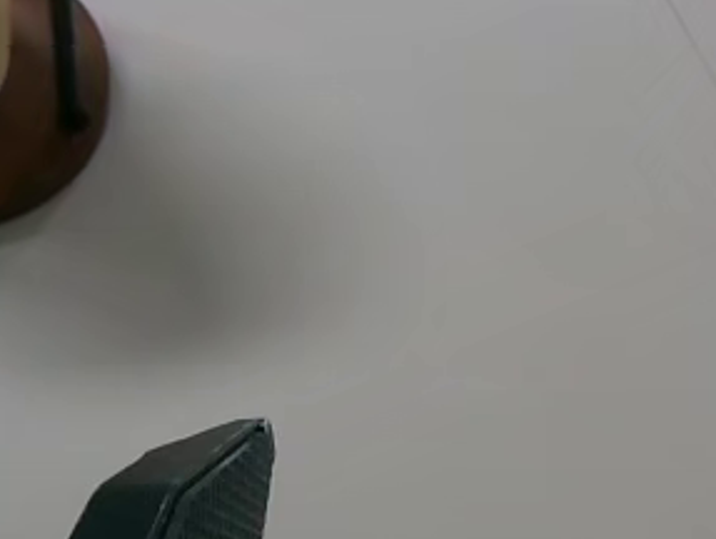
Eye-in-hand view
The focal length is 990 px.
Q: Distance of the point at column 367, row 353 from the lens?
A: Somewhere near 28.8 cm.
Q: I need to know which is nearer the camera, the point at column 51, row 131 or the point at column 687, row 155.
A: The point at column 51, row 131.
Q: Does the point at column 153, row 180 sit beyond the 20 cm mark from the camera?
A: yes
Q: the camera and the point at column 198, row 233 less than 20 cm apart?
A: no
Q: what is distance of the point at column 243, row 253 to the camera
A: 29.6 cm from the camera.
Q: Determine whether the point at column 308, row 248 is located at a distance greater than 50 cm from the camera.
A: no
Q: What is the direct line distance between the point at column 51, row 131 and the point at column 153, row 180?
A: Straight line: 3.2 cm.
